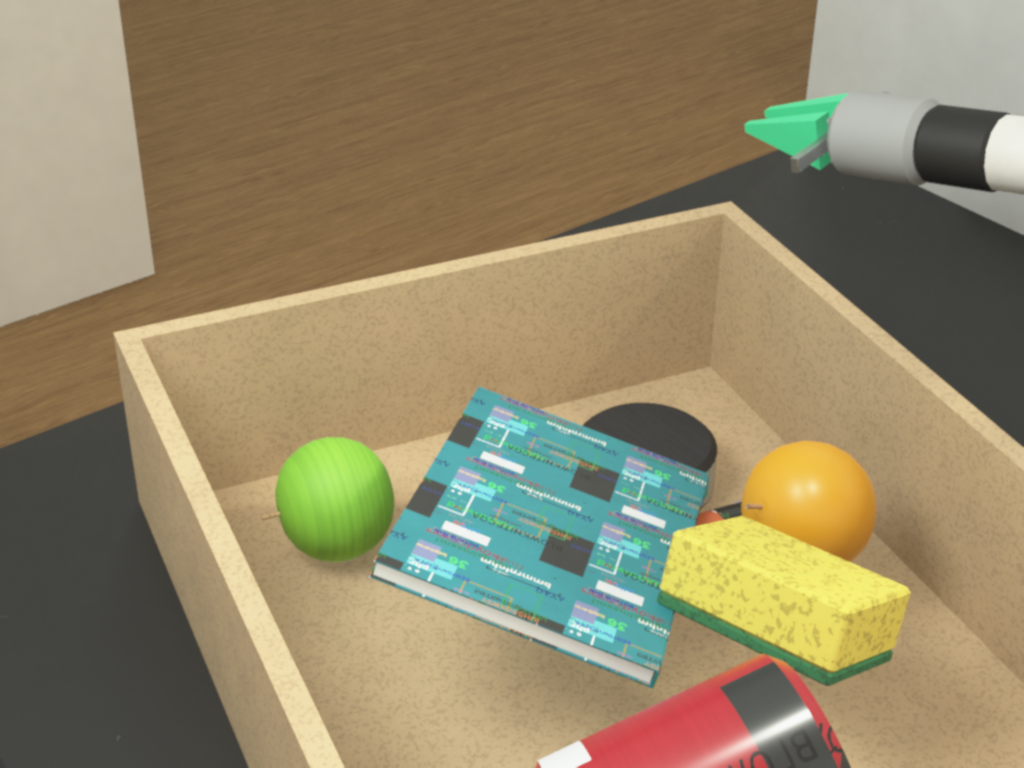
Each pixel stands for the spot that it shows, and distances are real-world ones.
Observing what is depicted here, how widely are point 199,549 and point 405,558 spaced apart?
109 millimetres

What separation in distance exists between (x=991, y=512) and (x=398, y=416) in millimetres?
364

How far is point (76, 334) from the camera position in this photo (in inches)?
90.98

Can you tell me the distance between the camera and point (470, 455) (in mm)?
853

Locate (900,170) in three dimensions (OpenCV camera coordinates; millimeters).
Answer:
(248, -136, 1032)

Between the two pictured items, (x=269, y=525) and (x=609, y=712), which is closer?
(x=609, y=712)

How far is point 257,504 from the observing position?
3.172 feet

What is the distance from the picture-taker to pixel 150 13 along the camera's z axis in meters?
3.332

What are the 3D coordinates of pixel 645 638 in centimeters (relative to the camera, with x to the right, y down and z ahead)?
(6.2, 11.9, 75.2)

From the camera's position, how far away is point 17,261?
90.14 inches

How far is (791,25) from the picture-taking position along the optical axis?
330.9 cm

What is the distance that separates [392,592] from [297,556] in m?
0.064

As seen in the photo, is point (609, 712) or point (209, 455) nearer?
point (609, 712)

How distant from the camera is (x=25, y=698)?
2.745 ft

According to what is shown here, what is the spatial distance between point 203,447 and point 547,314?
22.8 centimetres

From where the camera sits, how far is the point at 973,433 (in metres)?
0.839

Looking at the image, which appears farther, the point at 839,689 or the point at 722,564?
the point at 839,689
